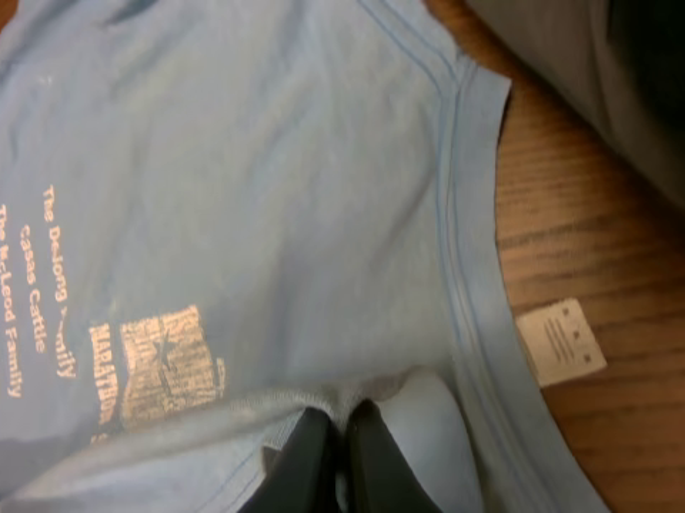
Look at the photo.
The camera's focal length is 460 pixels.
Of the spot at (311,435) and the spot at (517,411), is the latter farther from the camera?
yes
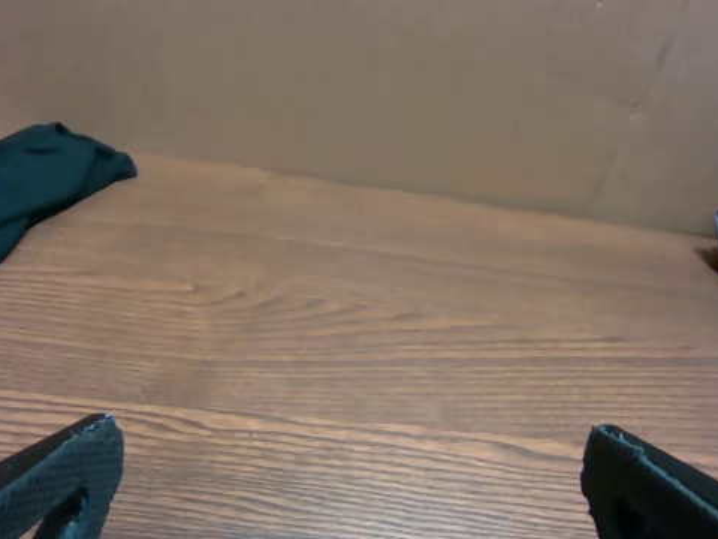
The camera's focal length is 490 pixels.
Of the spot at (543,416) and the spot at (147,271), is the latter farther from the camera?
yes
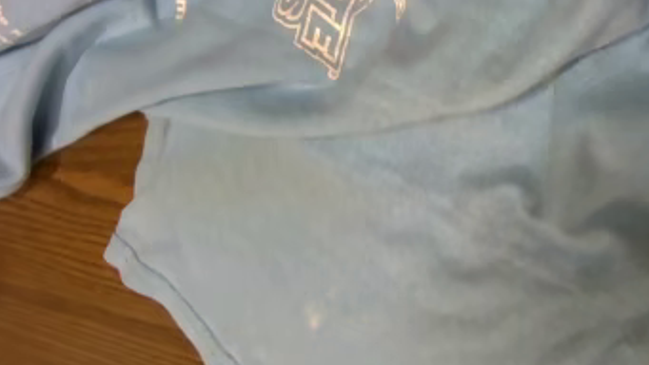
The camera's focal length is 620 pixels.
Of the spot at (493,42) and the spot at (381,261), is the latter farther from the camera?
yes
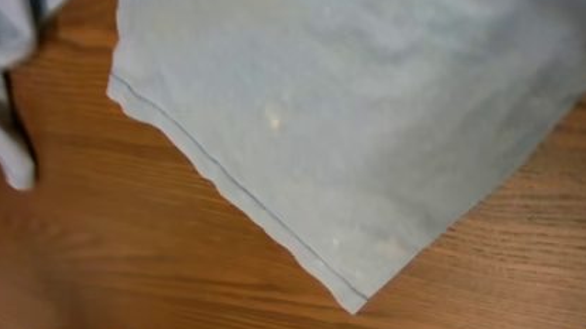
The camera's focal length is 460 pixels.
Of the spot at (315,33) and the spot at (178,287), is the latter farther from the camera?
yes
